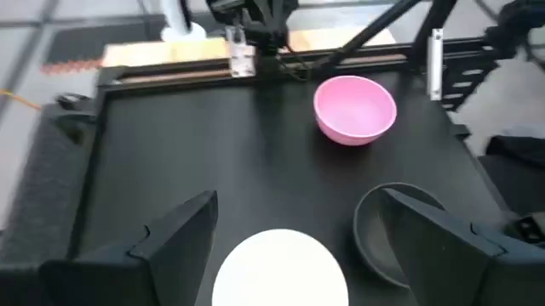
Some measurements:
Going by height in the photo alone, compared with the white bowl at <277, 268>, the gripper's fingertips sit higher.
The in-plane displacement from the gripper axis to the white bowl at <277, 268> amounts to 0.3 inches left and 7.1 inches down.
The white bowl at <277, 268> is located 9.5 inches from the end effector's fingertips.
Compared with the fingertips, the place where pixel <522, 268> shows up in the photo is lower.
